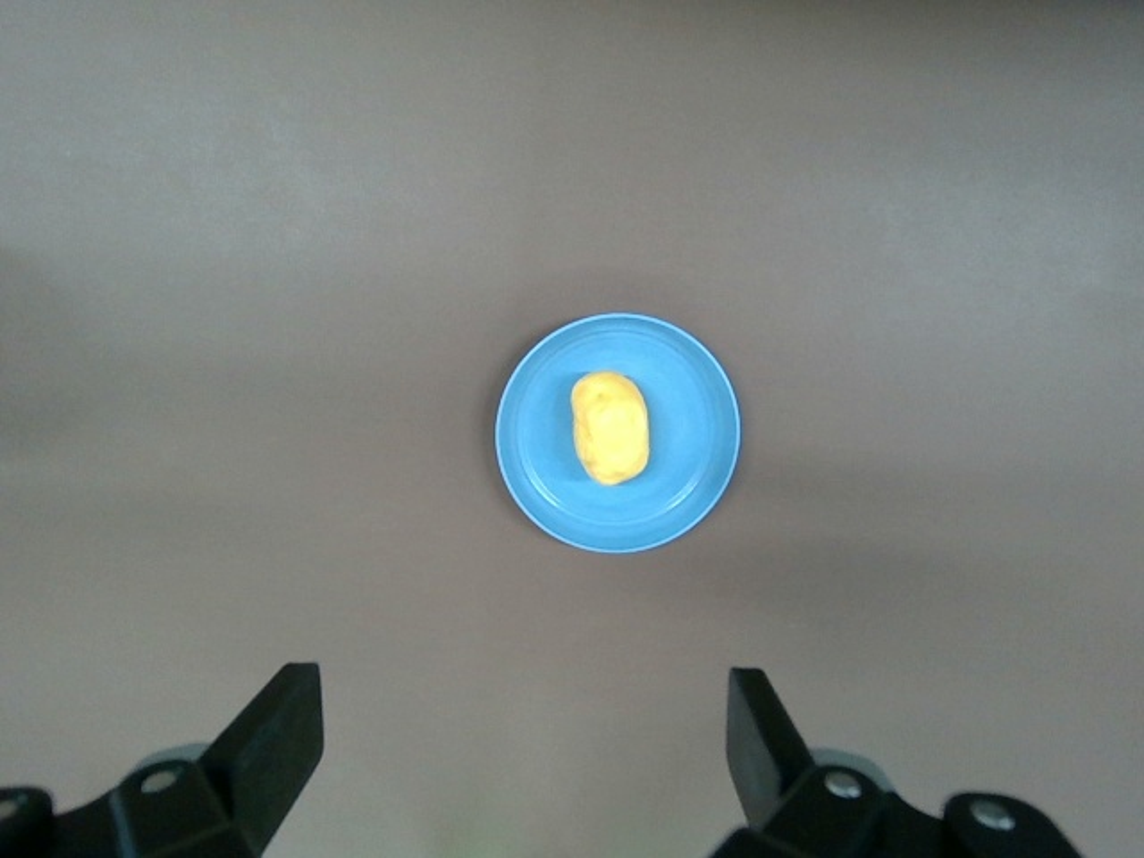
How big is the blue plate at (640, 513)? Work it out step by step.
Physical size ≈ 19.6 cm
Edge pixels: (496, 432), (739, 432)
Size in pixels = 739 − 496 = 243 px
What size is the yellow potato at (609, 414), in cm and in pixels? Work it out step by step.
Physical size ≈ 8.7 cm
Edge pixels: (606, 373), (615, 483)
Size in pixels = √((615 − 606)² + (483 − 373)²) = 110 px
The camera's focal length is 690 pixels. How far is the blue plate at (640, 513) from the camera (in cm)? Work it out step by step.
Depth = focal length × physical size / size in pixels = 690 × 19.6 / 243 = 55.7 cm
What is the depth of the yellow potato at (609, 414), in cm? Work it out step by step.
Depth = focal length × physical size / size in pixels = 690 × 8.7 / 110 = 54.6 cm
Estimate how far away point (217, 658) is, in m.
0.608
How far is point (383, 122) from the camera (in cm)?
52.8
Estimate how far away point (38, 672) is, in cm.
60.5
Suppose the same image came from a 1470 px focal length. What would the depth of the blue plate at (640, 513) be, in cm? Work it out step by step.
Depth = focal length × physical size / size in pixels = 1470 × 19.6 / 243 = 118.6 cm
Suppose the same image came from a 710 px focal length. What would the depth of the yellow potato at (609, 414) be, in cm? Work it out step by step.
Depth = focal length × physical size / size in pixels = 710 × 8.7 / 110 = 56.2 cm
